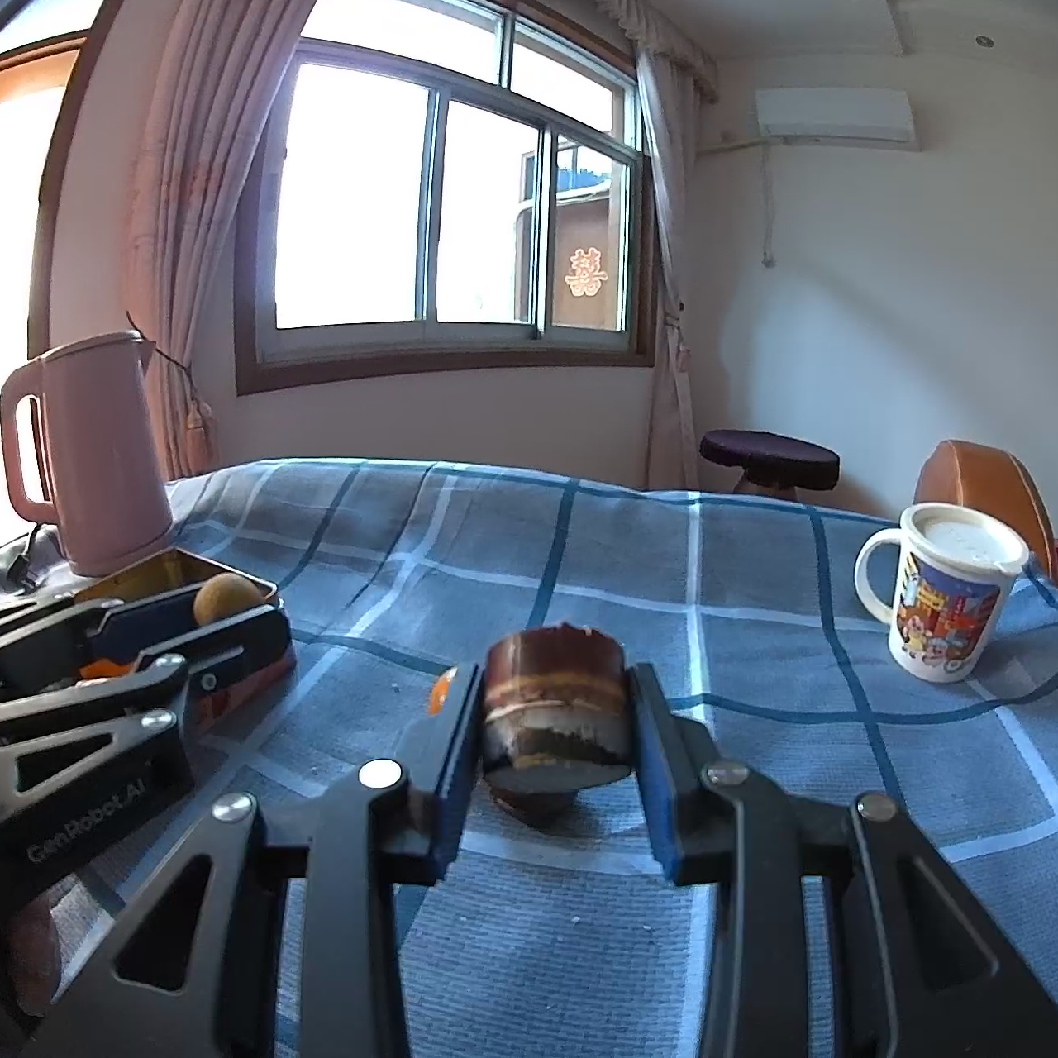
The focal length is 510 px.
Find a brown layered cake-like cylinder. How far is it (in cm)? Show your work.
Location: (555, 686)
Endpoints: (483, 714), (629, 706)
Apparent size = √((629 - 483)² + (714 - 706)²) = 146 px
Actual size ≈ 3.1 cm
Distance = focal length × actual size / apparent size = 510 × 3.1 / 146 = 10.8 cm
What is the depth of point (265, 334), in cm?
104.3
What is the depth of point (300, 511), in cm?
42.9
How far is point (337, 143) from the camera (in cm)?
101.1
